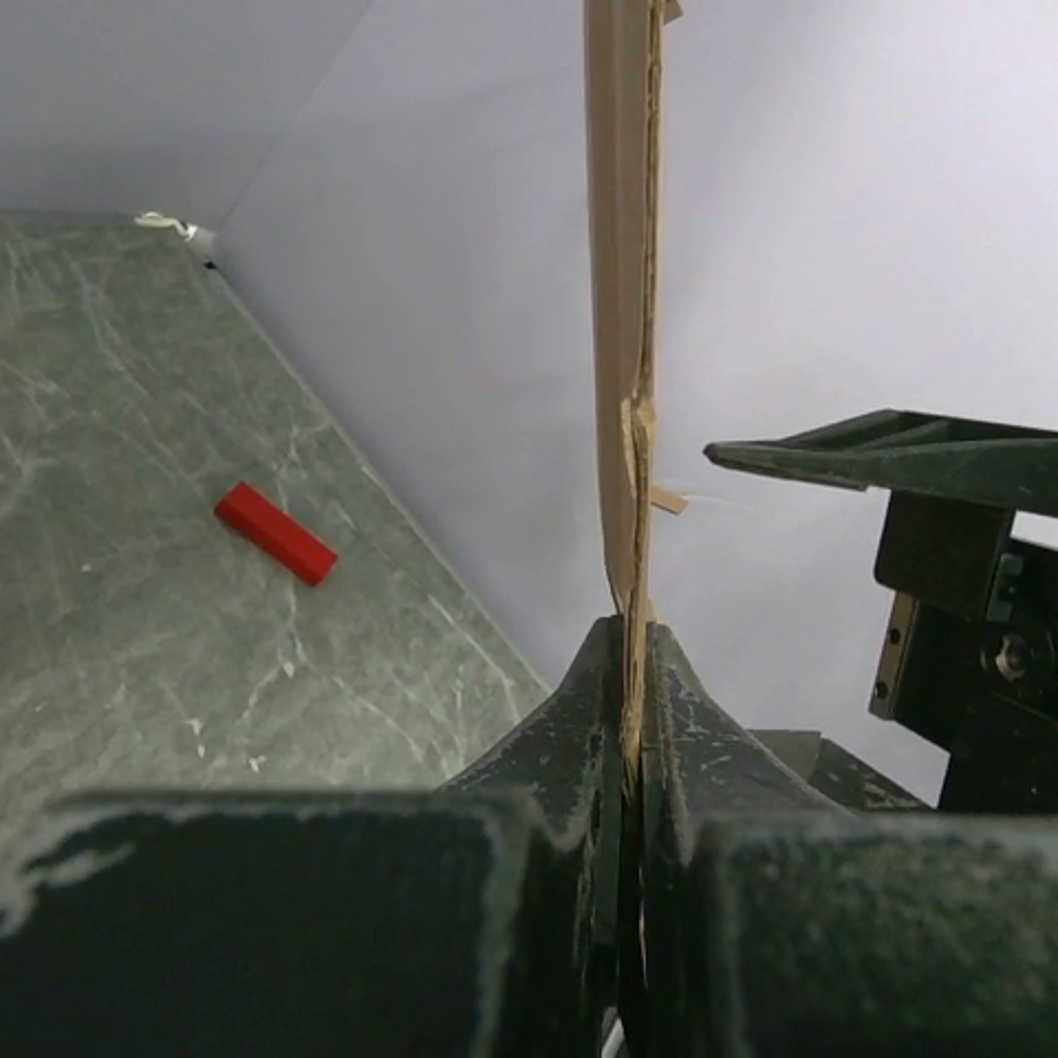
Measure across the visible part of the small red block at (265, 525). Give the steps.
True span ≈ 8.6 cm
Opposite edges: (227, 496), (327, 571)
Span in the image = √((327 − 227)² + (571 − 496)²) = 125 px
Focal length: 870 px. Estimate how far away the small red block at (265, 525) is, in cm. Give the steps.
Distance = focal length × true span ÷ span in the image = 870 × 8.6 ÷ 125 = 59.9 cm
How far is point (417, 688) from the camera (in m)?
0.643
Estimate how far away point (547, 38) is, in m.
0.639
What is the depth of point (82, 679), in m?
0.470
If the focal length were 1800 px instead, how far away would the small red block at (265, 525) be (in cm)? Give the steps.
Distance = focal length × true span ÷ span in the image = 1800 × 8.6 ÷ 125 = 123.8 cm
